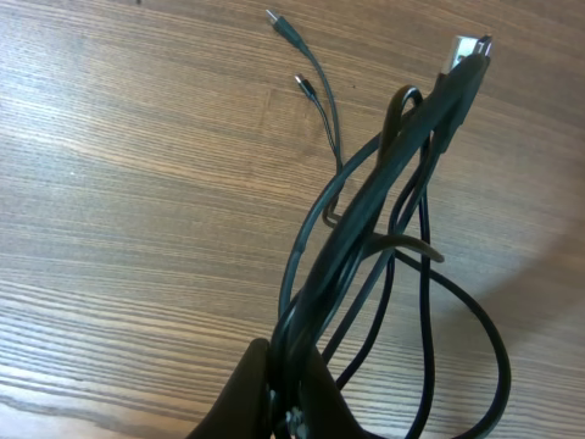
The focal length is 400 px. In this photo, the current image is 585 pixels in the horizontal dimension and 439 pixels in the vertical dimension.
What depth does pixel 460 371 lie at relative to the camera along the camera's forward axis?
1.481ft

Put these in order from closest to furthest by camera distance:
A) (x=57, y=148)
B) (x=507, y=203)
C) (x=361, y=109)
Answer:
(x=57, y=148) → (x=361, y=109) → (x=507, y=203)

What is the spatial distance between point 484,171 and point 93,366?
1.441ft

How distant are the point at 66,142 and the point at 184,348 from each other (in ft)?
0.71

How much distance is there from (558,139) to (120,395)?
53.0cm

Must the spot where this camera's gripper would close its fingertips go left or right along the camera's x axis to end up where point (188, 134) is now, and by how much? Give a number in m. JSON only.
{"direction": "left", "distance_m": 0.092}

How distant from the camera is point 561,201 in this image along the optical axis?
445mm

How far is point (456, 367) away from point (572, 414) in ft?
0.60

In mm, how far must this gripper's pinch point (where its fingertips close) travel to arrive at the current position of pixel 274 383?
13

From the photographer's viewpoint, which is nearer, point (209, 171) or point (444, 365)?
point (209, 171)

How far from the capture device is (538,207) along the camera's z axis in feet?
1.45

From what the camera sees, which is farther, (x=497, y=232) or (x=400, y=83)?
(x=497, y=232)

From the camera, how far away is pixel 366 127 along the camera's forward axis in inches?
15.29

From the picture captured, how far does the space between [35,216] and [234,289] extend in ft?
0.62

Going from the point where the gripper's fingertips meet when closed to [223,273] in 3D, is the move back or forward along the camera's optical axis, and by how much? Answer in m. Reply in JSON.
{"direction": "forward", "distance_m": 0.286}

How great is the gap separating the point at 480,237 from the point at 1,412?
50.6 cm

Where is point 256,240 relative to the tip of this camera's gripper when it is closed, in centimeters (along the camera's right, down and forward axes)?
(-3.2, -1.3, 28.8)

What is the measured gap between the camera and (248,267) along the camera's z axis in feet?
1.26

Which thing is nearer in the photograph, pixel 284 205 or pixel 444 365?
pixel 284 205

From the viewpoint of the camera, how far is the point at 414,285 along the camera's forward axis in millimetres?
424

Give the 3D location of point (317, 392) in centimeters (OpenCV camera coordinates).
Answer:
(0.4, 2.9, 6.7)

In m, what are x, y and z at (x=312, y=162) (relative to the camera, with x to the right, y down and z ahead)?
(0.019, -0.055, 0.383)

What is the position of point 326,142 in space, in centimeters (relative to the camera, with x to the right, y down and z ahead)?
(3.2, -7.5, 38.3)

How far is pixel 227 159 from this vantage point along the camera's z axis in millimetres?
366

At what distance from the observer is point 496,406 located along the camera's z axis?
462 mm

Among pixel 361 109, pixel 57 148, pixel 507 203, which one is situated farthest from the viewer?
pixel 507 203

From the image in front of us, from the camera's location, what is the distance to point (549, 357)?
0.47m
